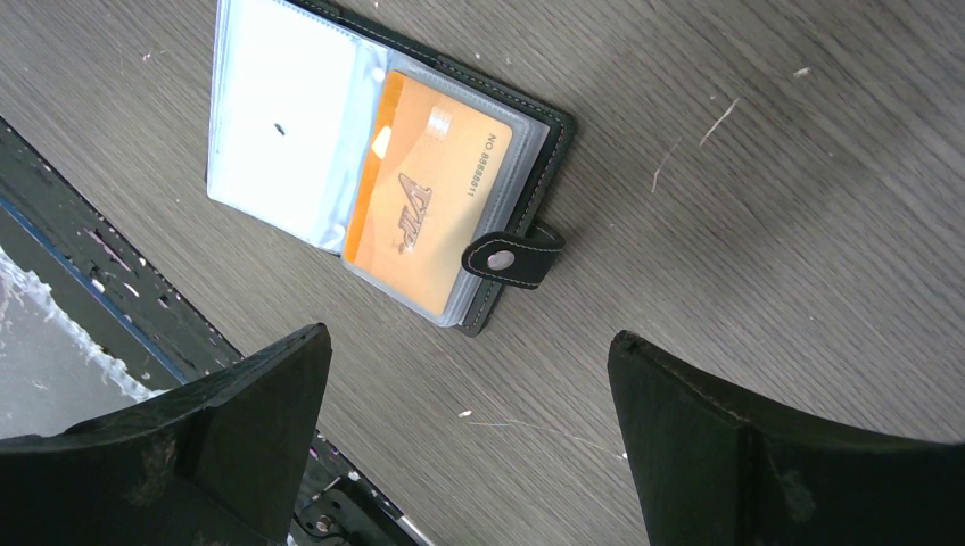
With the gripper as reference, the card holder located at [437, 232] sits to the left.
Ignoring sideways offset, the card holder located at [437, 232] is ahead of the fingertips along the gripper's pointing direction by fifty-eight millimetres.
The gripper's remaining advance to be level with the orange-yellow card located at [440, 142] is seventy-three millimetres.
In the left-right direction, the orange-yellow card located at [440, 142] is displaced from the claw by ten millimetres left.
